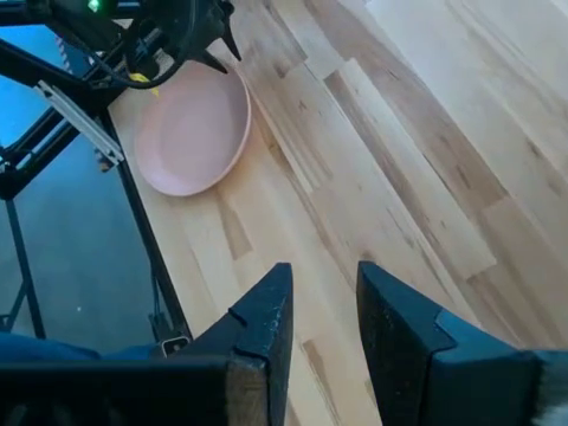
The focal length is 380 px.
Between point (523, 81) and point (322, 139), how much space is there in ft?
0.702

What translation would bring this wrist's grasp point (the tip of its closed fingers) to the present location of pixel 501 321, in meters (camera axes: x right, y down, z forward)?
(0.192, 0.083, 0.245)

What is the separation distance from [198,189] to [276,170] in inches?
4.52

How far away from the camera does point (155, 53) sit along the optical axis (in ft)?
1.392

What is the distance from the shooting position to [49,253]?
6.622 ft

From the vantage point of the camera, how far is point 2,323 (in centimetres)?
203.0

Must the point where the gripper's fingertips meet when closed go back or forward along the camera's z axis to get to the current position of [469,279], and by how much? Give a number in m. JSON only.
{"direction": "forward", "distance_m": 0.262}

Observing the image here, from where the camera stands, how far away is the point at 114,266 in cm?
178.9

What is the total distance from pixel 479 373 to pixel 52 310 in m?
2.289

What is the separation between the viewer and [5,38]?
1.676 ft

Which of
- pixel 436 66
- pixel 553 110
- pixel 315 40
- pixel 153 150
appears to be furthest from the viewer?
pixel 153 150

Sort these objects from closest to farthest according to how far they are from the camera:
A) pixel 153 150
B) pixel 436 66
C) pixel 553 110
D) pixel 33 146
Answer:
pixel 553 110 < pixel 436 66 < pixel 153 150 < pixel 33 146

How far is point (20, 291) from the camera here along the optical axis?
208.5 cm

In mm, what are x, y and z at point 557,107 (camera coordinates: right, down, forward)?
(260, -100, 357)

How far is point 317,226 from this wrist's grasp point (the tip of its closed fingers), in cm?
34.1

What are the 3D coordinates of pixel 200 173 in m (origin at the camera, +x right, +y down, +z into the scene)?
(-0.116, -0.055, 0.537)

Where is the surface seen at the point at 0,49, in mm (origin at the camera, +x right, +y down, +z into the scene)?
(-364, -210, 491)

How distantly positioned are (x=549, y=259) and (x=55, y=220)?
7.322ft

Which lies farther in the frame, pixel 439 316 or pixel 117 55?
pixel 117 55

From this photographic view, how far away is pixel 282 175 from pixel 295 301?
153mm

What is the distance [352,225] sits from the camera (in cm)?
43.1

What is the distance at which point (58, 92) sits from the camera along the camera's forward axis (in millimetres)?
570

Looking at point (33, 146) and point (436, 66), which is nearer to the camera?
point (436, 66)

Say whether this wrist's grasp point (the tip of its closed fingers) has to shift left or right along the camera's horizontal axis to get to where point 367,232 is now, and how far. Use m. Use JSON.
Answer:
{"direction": "right", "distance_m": 0.080}

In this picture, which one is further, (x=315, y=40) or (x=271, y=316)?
(x=315, y=40)

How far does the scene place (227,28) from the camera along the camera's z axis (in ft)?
1.466

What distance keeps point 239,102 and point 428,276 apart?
12.93 inches
